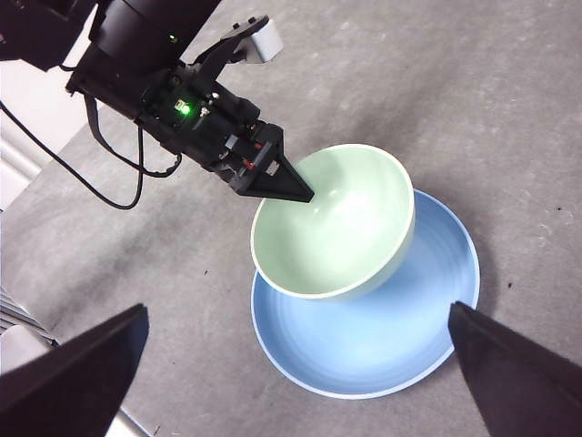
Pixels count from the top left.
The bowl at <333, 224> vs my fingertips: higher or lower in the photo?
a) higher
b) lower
a) higher
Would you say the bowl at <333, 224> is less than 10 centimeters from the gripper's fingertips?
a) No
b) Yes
a) No
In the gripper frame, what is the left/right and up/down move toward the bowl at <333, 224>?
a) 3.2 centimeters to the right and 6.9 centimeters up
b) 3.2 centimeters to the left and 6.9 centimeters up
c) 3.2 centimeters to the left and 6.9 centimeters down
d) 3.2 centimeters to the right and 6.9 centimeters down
d) 3.2 centimeters to the right and 6.9 centimeters down
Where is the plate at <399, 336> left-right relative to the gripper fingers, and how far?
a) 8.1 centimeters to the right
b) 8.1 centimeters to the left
a) 8.1 centimeters to the right
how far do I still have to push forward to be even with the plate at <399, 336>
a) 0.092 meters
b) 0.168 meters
b) 0.168 meters
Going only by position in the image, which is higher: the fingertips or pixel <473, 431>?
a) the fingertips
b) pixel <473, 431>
a) the fingertips
